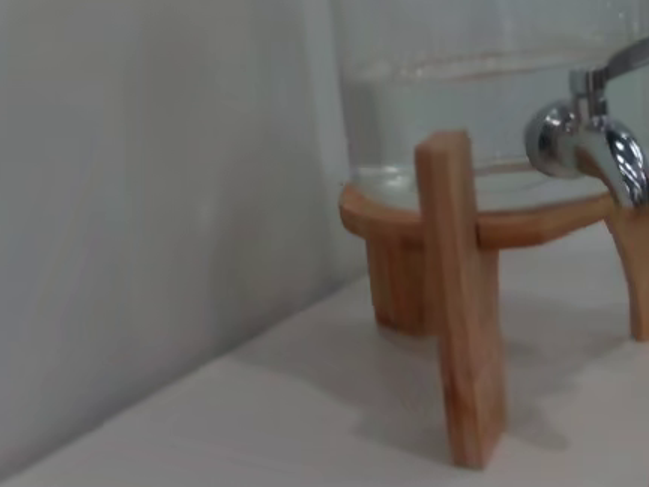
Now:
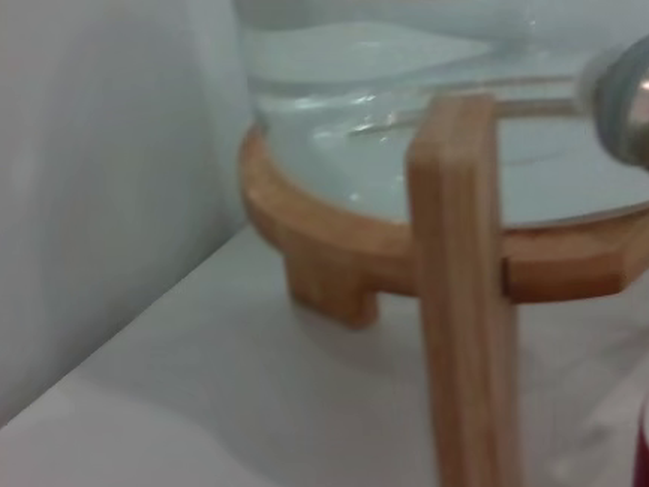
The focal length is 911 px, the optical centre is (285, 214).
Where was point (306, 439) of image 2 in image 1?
[375, 386]
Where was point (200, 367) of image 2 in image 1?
[308, 353]
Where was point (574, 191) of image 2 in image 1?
[521, 192]
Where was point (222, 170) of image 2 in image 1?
[334, 242]
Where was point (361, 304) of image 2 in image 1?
[422, 317]
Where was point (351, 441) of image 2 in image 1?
[404, 387]
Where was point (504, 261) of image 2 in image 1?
[476, 225]
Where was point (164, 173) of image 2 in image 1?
[293, 235]
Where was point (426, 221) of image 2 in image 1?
[424, 184]
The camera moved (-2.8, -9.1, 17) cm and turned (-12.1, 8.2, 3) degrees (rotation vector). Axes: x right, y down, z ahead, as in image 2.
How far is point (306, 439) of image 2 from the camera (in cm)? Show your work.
In image 1: (375, 386)
Lens distortion: small
Without the rotation = (375, 386) rotated by (12.1, -8.2, -3) degrees = (247, 190)
Disparity in y = 190 − 439 = -249 px
Pixels from centre = 190 − 214 = -24 px
Depth = (focal length × move down − pixels from centre × move ahead) / disparity = (911 × (-9.1) − (-24) × 17) / (-249) = (-8290.1 − (-408)) / (-249) = -7882.1 / (-249) = 31.7 cm
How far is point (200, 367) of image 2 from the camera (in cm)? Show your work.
In image 1: (308, 353)
Lens distortion: small
Without the rotation = (308, 353) rotated by (12.1, -8.2, -3) degrees = (179, 162)
Disparity in y = 162 − 367 = -205 px
Pixels from centre = 162 − 214 = -52 px
Depth = (focal length × move down − pixels from centre × move ahead) / disparity = (911 × (-9.1) − (-52) × 17) / (-205) = (-8290.1 − (-884)) / (-205) = -7406.1 / (-205) = 36.1 cm
